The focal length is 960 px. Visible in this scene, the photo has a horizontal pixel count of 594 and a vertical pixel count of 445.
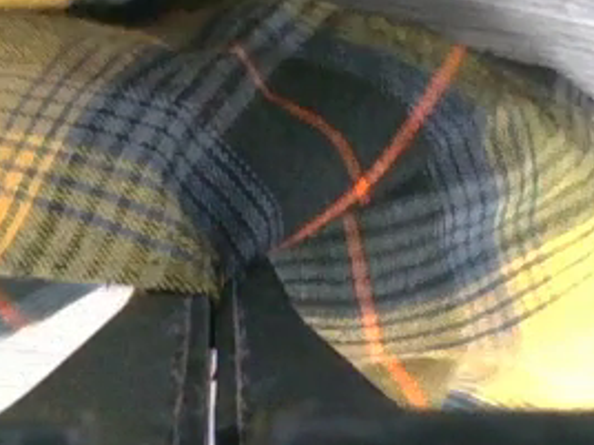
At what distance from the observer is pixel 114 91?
0.456ft

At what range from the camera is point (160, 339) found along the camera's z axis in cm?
9.8

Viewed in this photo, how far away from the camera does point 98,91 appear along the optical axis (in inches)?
5.44

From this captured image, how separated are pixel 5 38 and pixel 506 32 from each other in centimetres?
14.3

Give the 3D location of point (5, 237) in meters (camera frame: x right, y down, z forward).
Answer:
(-0.038, 0.002, 0.124)

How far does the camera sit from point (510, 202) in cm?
16.2

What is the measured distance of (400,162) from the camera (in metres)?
0.152

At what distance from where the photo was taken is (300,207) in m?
0.139

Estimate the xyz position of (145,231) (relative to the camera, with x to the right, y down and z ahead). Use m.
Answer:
(-0.021, 0.001, 0.128)

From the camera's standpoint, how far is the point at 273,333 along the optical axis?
0.330 feet

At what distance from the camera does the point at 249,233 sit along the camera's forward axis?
0.433ft

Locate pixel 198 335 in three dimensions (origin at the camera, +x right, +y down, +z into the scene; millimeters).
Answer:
(-11, 12, 102)

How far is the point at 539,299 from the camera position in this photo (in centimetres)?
17.1
